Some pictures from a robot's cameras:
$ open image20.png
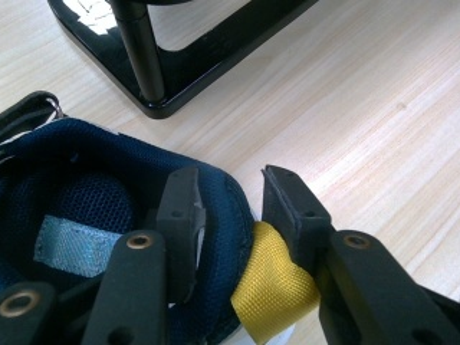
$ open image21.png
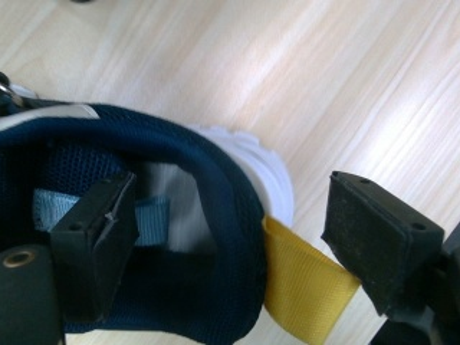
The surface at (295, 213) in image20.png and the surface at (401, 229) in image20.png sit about 13.6 cm from each other.
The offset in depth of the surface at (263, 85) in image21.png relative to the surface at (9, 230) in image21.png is 7.4 cm.
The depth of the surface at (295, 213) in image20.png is 8.1 cm.
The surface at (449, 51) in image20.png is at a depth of 23.7 cm.
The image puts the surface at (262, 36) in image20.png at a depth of 22.4 cm.
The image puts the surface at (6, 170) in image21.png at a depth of 11.7 cm.
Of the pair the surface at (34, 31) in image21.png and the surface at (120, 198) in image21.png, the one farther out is the surface at (34, 31) in image21.png.
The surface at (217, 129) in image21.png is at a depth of 17.7 cm.
